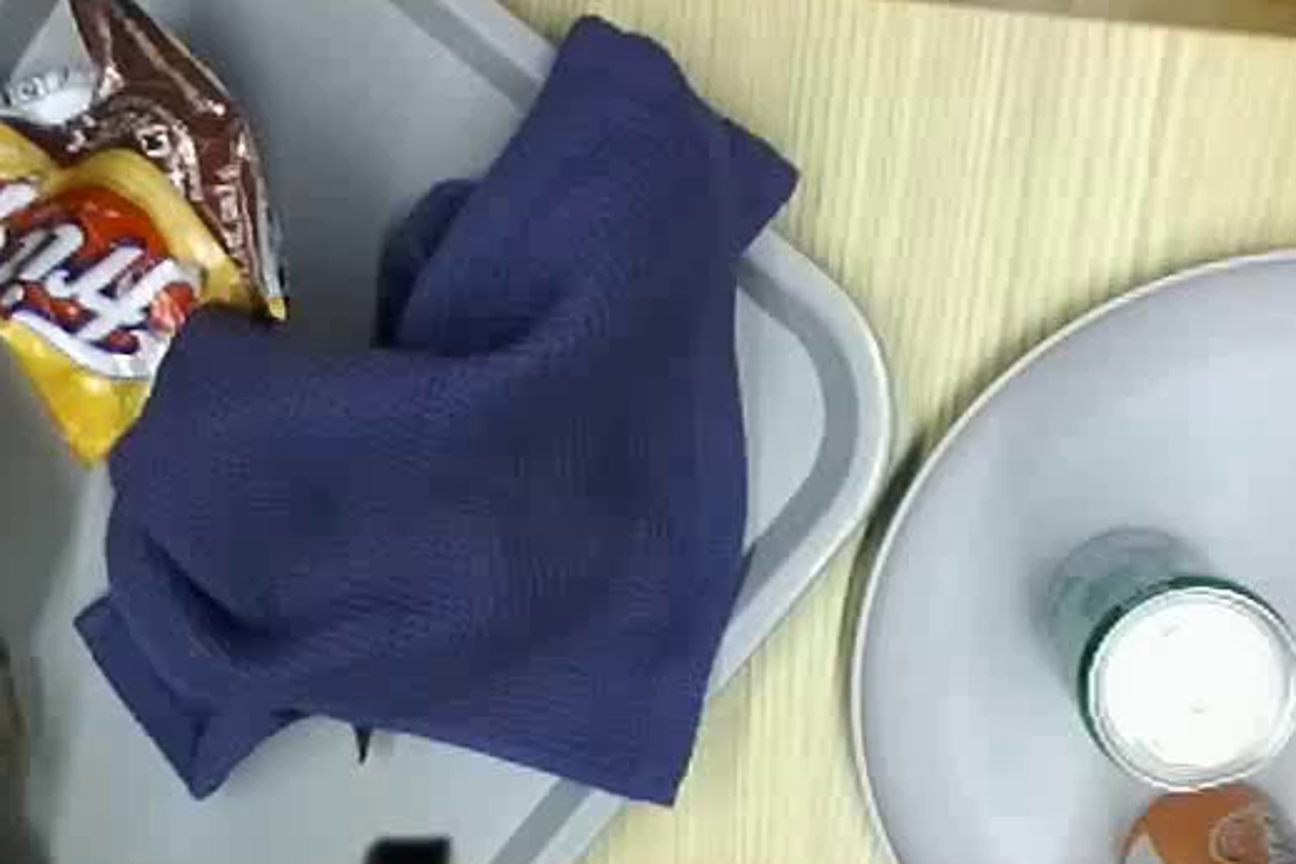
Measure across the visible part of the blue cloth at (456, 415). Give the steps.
Physical size ≈ 17.6 cm
Edge pixels: (158, 376), (742, 454)
Apparent size = √((742 - 158)² + (454 - 376)²) = 589 px
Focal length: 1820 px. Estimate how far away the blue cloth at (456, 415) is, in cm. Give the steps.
Distance = focal length · physical size / apparent size = 1820 · 17.6 / 589 = 54.4 cm
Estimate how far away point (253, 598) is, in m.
0.529
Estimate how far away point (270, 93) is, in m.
0.550
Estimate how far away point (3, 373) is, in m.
0.574
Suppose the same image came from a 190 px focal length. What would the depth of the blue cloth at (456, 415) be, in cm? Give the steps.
Distance = focal length · physical size / apparent size = 190 · 17.6 / 589 = 5.7 cm
